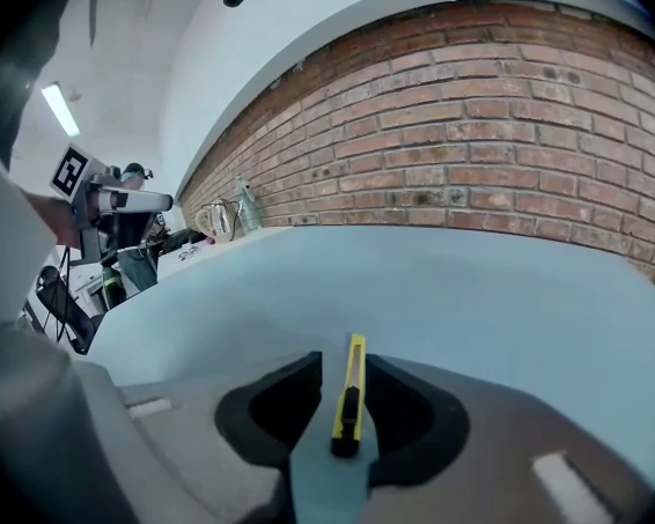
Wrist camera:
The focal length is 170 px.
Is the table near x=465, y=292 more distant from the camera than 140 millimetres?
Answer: Yes
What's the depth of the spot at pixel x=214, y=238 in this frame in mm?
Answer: I'd say 780 millimetres.
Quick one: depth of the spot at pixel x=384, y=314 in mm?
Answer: It's about 184 millimetres away.
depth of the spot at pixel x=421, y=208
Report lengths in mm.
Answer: Somewhere near 453 millimetres.
